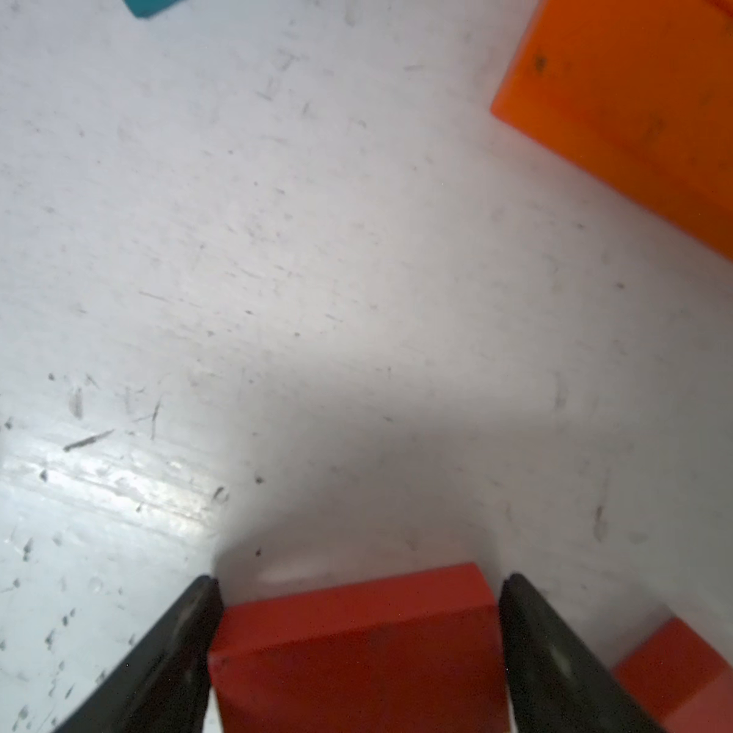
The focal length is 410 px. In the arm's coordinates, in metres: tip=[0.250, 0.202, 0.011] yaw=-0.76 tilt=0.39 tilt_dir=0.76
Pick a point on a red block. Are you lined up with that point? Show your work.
Red block: at (357, 648)
Spot straight below the gripper: (365, 598)
Error right in the picture ≈ -0.001 m
Error up in the picture ≈ -0.001 m
Picture right, in the arm's axes = (cos(yaw), sin(yaw)) = (cos(-0.76), sin(-0.76)) = (0.725, -0.689)
Picture up, in the arm's axes = (-sin(yaw), cos(yaw)) = (0.689, 0.725)
Move = error right × picture right + error up × picture up = -0.001 × (0.725, -0.689) + (-0.001) × (0.689, 0.725) = (-0.001, 0.000) m
Target = tip + move = (0.250, 0.202) + (-0.001, 0.000) = (0.249, 0.202) m
Length of the move = √((-0.001)² + 0.000²) = 0.001 m
Lined up (within 0.02 m)? 0.001 < 0.02, so yes
